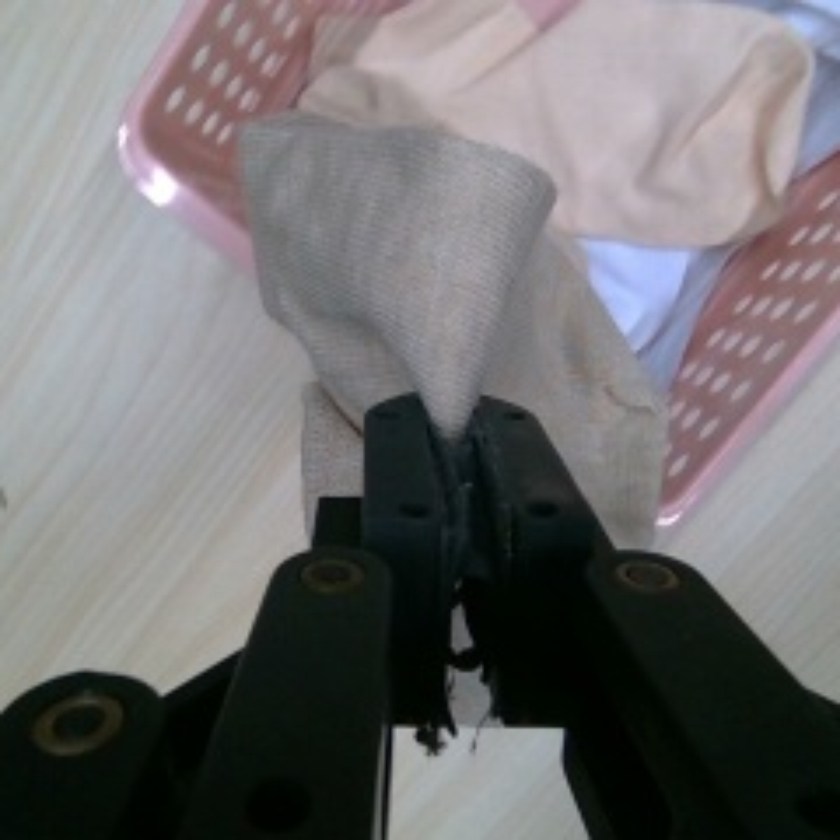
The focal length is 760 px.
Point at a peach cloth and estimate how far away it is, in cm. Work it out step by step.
Position in the image: (642, 92)
Opposite edges: (314, 72), (795, 140)
Span in the image = sqrt((795 - 314)**2 + (140 - 72)**2) = 486 px
Physical span ~ 17.4 cm
Distance = focal length * physical span / span in the image = 760 * 17.4 / 486 = 27.2 cm
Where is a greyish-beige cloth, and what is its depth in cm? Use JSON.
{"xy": [421, 285], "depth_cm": 11.3}
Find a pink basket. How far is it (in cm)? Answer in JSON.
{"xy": [796, 285], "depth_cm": 24.9}
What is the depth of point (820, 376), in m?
0.301
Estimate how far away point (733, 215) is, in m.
0.271
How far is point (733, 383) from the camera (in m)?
0.246
